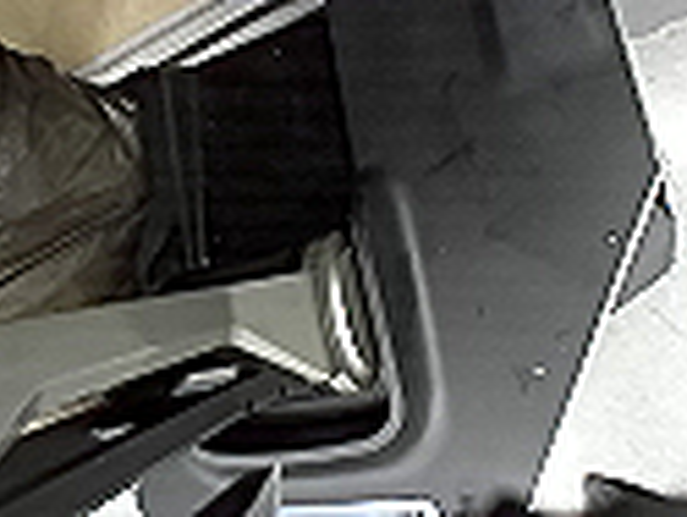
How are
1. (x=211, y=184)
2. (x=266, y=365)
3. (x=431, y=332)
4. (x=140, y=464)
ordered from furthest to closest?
1. (x=211, y=184)
2. (x=431, y=332)
3. (x=266, y=365)
4. (x=140, y=464)

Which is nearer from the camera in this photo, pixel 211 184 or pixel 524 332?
pixel 524 332

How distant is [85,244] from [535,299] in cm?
33.5

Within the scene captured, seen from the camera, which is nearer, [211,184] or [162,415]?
[162,415]

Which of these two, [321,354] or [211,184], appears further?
[211,184]

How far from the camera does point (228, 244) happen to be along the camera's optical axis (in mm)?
482

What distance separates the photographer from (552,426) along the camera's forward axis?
361mm

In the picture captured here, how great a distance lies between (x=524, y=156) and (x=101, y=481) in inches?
13.28

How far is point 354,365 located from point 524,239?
0.160 metres

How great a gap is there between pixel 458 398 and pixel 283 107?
0.978 feet

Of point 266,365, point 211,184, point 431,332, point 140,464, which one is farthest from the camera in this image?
point 211,184

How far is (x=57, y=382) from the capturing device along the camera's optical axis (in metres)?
0.174

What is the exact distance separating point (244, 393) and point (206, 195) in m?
0.269

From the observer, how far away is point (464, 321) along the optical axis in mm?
383

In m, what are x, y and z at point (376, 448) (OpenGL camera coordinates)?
(0.025, -0.143, -0.373)

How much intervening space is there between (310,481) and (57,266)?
25.1cm

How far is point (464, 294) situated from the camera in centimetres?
38.4

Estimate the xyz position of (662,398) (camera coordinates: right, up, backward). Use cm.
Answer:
(41.4, -18.3, -62.5)

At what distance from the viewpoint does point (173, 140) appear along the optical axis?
0.509 meters

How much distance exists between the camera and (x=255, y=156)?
0.472 m

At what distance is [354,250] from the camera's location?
0.381 m

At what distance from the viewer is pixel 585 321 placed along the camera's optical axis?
0.353 m

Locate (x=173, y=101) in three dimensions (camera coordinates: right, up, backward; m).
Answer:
(-0.171, 0.158, -0.510)
